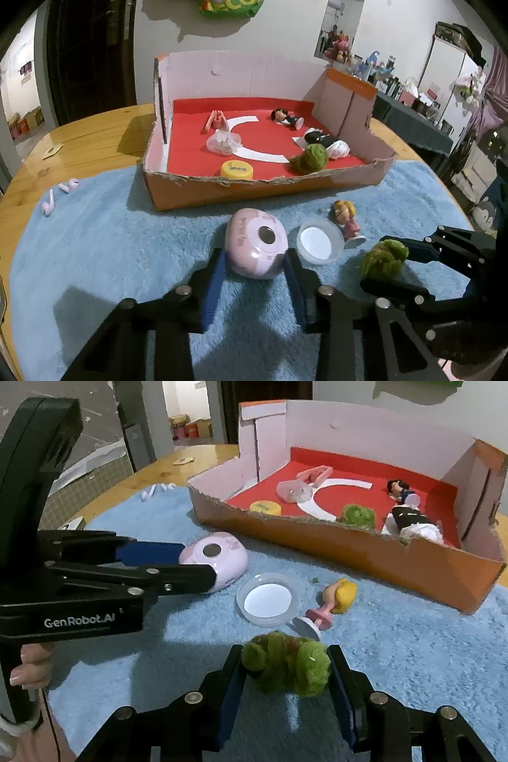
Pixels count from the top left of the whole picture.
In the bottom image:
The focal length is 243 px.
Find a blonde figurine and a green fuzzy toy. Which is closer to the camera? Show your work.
Blonde figurine: at (331, 603), depth ~ 14.6 cm
Green fuzzy toy: at (288, 666), depth ~ 10.5 cm
Comparison: 10.5 < 14.6
Closer: green fuzzy toy
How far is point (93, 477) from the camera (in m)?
0.68
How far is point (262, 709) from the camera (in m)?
0.12
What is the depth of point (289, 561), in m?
0.19
